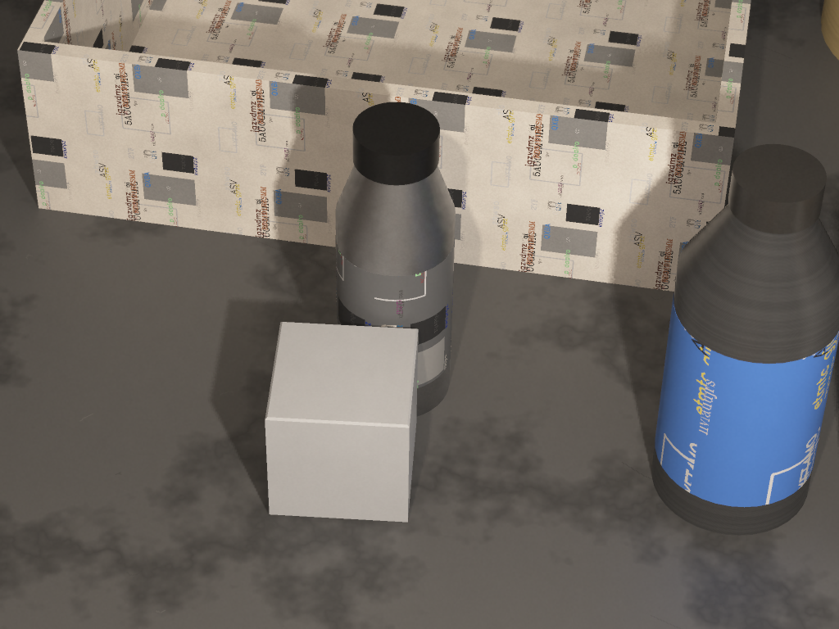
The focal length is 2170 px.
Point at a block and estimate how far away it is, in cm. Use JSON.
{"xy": [342, 422], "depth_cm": 74.1}
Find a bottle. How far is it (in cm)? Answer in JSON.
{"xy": [750, 350], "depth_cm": 71.2}
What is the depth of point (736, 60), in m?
0.847
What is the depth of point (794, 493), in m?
0.768
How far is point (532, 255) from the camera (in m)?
0.867
